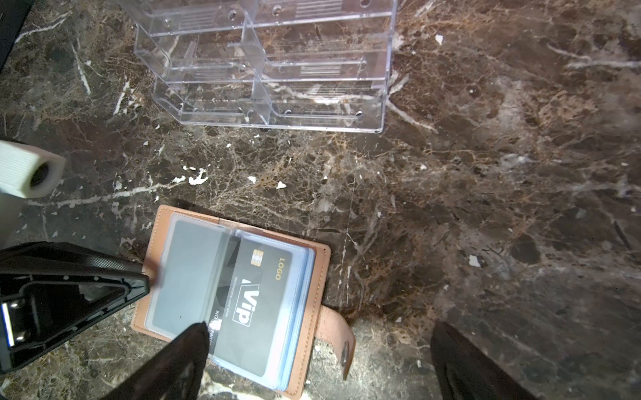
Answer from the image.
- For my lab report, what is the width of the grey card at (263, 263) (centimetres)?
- 4.3 cm.
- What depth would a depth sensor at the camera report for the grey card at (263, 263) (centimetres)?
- 17.5 cm.
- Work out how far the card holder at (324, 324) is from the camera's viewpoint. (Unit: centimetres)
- 16.4 cm.
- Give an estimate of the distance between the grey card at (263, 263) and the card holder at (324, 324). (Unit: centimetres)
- 6.2 cm.
